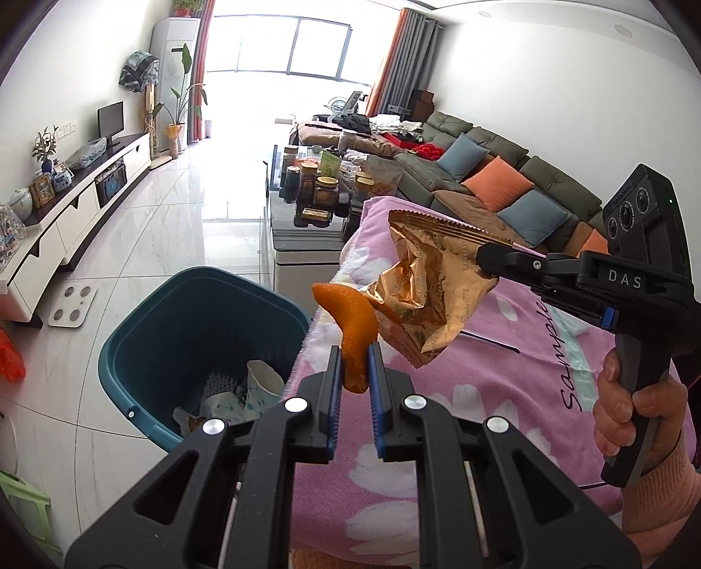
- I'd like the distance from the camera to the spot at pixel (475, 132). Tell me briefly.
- 2.54 m or so.
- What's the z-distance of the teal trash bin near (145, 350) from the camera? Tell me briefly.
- Looks like 0.28 m.
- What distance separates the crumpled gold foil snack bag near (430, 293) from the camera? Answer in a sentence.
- I'd say 0.16 m.
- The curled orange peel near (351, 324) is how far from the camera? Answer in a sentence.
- It's 0.12 m away.
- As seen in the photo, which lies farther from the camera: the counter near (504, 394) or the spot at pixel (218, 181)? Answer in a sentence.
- I'd go with the spot at pixel (218, 181).
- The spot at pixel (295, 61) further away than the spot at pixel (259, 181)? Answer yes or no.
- Yes.
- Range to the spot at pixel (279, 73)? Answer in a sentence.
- The camera is 3.26 m from the spot at pixel (279, 73).
